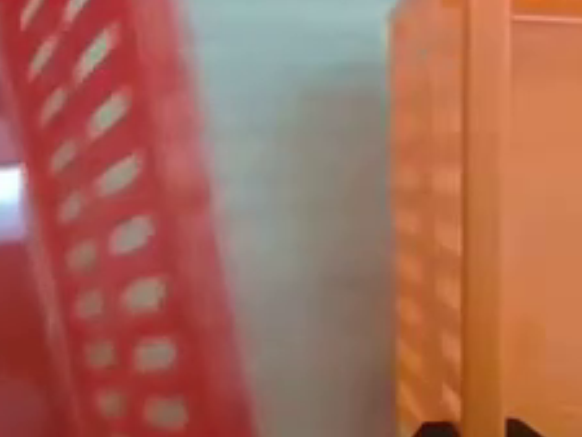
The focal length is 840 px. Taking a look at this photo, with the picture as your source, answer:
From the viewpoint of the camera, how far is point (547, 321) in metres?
0.159

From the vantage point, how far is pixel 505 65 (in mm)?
83

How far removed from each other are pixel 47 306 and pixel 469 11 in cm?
8.7

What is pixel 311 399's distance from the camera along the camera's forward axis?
5.89 inches

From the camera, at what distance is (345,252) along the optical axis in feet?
0.510

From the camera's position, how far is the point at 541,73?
0.159m

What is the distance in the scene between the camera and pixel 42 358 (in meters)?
0.138

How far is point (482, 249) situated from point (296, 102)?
0.262 feet

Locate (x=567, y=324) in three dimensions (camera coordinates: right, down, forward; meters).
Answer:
(0.055, 0.021, 0.160)

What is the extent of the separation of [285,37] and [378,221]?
37mm

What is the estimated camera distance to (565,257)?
0.159 m

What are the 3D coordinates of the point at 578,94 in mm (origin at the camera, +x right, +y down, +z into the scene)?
(55, -24, 160)

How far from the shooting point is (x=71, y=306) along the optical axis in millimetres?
139

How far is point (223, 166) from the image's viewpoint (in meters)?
0.151

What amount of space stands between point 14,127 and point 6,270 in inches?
0.89

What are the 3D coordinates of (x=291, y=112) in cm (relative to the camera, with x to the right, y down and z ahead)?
(0.1, -1.9, 15.7)
